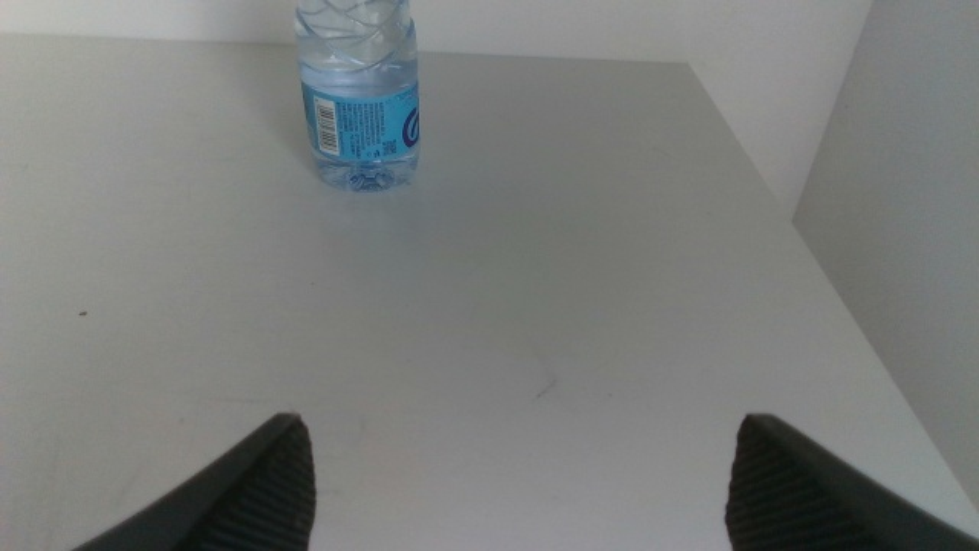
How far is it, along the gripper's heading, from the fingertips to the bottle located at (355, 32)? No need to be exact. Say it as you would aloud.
Twenty-nine centimetres.
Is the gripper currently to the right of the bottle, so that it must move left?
Yes.
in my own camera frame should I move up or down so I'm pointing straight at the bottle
Up.
